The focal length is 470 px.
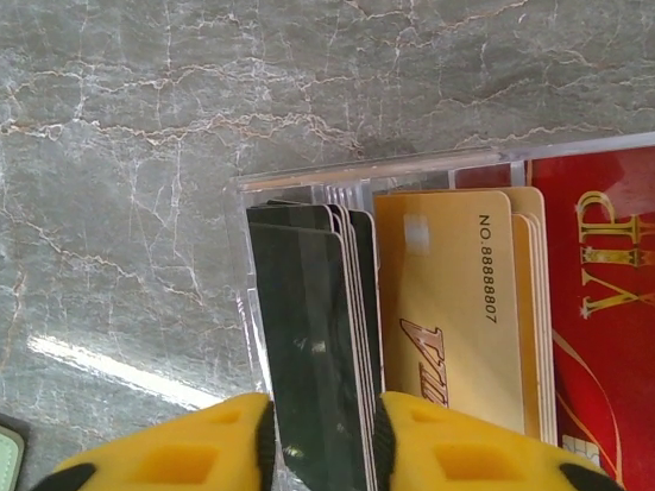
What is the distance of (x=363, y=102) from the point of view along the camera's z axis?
15.6cm

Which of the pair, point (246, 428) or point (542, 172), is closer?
point (246, 428)

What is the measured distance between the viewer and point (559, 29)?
146 millimetres

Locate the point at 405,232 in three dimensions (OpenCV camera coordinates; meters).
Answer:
(0.021, -0.003, 0.123)

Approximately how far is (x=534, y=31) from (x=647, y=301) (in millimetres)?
94

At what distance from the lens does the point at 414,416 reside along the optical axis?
0.260ft

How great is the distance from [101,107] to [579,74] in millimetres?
163

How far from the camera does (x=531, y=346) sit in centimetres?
9.9

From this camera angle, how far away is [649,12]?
0.143m

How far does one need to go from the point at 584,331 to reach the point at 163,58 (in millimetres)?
153

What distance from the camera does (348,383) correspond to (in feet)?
0.383

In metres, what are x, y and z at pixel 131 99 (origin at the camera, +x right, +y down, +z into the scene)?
(-0.069, -0.052, 0.162)

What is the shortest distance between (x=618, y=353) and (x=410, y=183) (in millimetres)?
63

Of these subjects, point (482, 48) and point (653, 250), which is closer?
point (653, 250)

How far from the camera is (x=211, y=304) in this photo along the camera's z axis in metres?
0.172

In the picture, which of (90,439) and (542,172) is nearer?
(542,172)

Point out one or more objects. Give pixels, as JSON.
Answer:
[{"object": "clear rack", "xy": [356, 171]}]

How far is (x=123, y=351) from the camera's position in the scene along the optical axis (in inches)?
7.04
